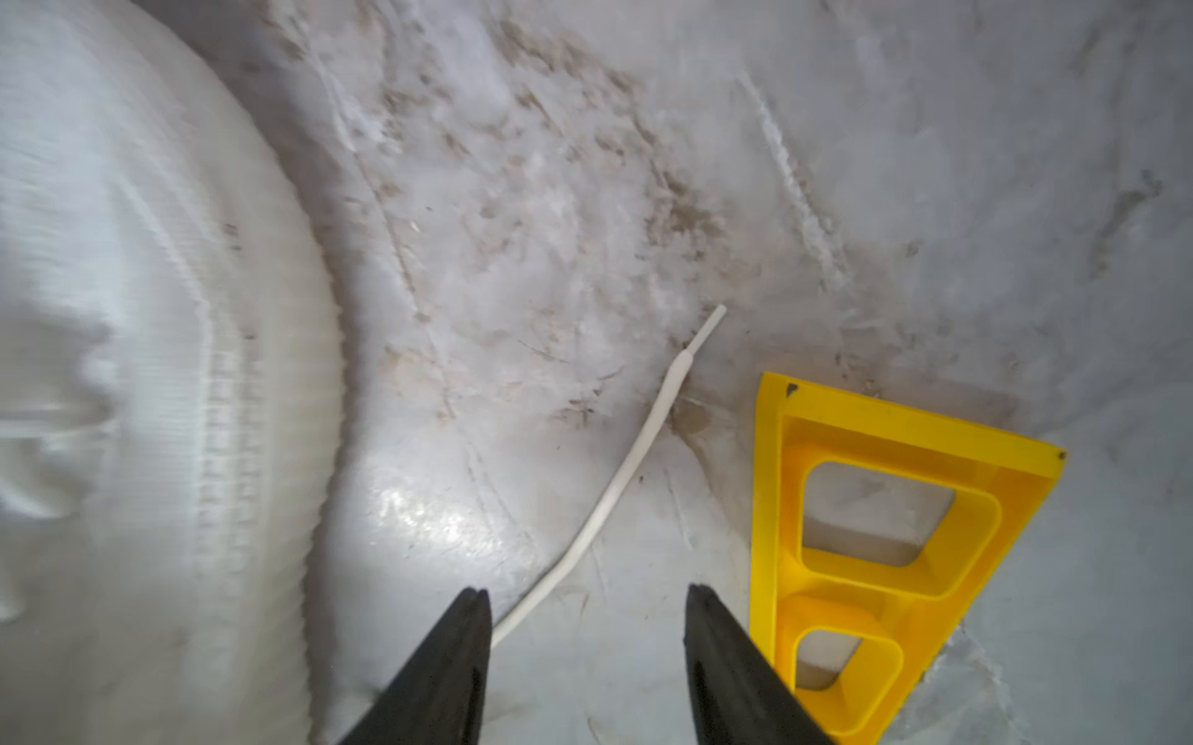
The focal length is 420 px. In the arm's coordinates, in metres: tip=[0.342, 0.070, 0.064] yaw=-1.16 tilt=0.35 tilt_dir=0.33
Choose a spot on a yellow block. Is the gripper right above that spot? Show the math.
Yellow block: at (905, 516)
Spot straight below the gripper: (586, 509)
Gap right in the image ≈ 0.114 m
Gap up in the image ≈ -0.003 m
Image right, in the arm's axes = (cos(yaw), sin(yaw)) = (cos(-1.16), sin(-1.16)) = (0.399, -0.917)
Image up, in the arm's axes = (-sin(yaw), cos(yaw)) = (0.917, 0.399)
Move = gap right × image right + gap up × image up = 0.114 × (0.399, -0.917) + (-0.003) × (0.917, 0.399) = (0.043, -0.106) m
Goal = tip + move = (0.342, 0.070) + (0.043, -0.106) = (0.385, -0.036) m
Distance to move = √(0.043² + (-0.106)²) = 0.114 m
Lined up (within 0.02 m)? 0.114 ≥ 0.02, so no
